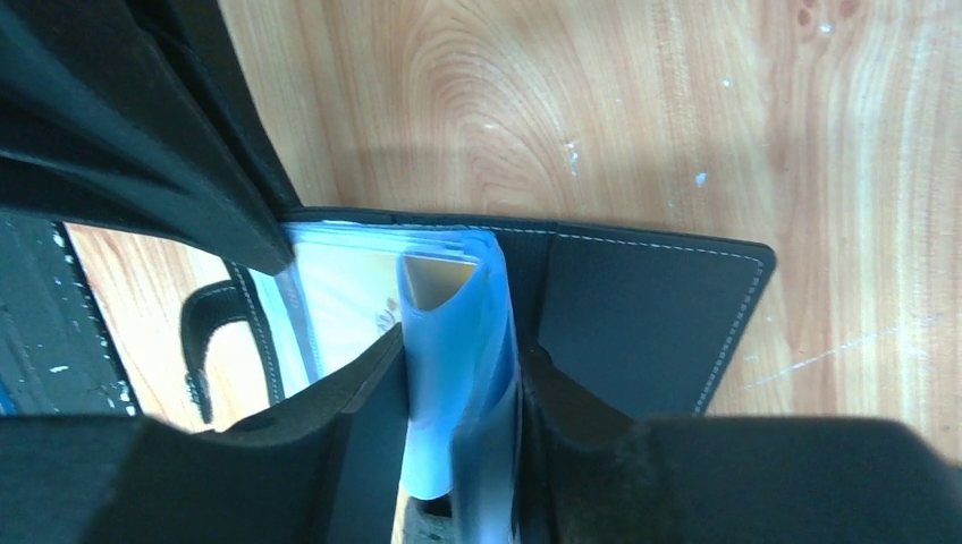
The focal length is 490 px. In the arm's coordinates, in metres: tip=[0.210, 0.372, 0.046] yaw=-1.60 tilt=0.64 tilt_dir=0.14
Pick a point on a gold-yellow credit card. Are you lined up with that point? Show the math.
Gold-yellow credit card: pixel (435, 278)
Going straight down, the gripper lands at: (457, 333)
Offset right in the picture ≈ -0.003 m
Offset up in the picture ≈ 0.021 m
Picture right, in the arm's axes = (cos(yaw), sin(yaw)) = (cos(-1.60), sin(-1.60)) = (-0.029, -1.000)
Picture up, in the arm's axes = (-sin(yaw), cos(yaw)) = (1.000, -0.029)
Move = offset right × picture right + offset up × picture up = -0.003 × (-0.029, -1.000) + 0.021 × (1.000, -0.029) = (0.021, 0.002) m
Goal = tip + move = (0.210, 0.372) + (0.021, 0.002) = (0.231, 0.374) m
Length of the move = √(0.021² + 0.002²) = 0.021 m
Lined up (within 0.02 m)? 0.021 ≥ 0.02, so no
